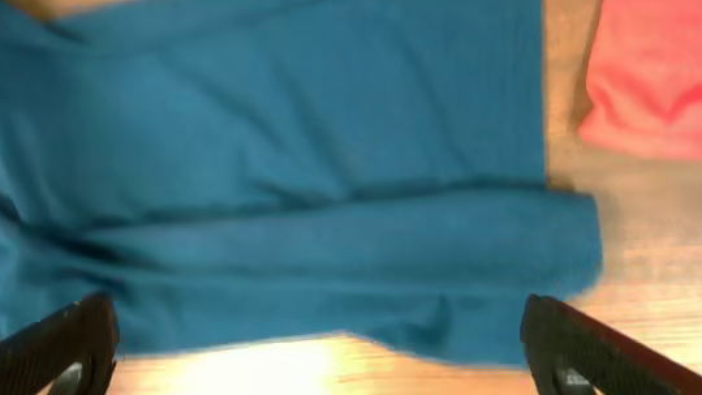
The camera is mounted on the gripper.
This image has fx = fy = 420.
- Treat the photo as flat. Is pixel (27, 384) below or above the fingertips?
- Below
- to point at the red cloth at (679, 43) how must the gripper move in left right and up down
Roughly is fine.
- Right by 0.21 m, up by 0.03 m
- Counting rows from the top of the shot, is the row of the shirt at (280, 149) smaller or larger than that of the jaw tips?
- Smaller
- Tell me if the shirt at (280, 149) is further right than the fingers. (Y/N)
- N
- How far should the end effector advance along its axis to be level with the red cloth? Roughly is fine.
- 0.19 m
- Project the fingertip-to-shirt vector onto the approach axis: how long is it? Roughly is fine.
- 0.24 m
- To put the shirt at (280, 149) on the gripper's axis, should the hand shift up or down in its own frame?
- Down
